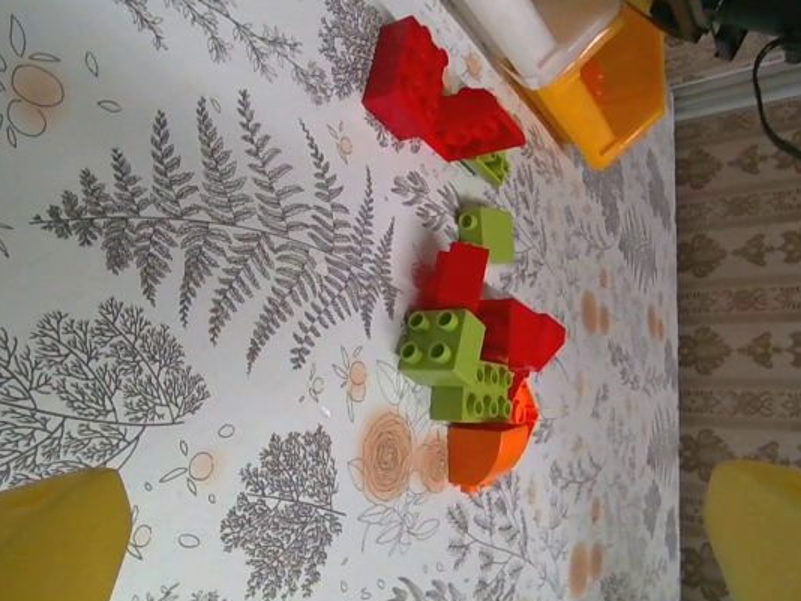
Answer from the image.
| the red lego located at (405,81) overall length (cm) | 5.2 |
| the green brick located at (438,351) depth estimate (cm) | 26.9 |
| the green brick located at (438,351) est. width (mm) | 38 |
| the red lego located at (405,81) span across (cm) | 3.5 |
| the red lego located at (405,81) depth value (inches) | 10.5 |
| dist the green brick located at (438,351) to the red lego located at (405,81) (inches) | 4.9 |
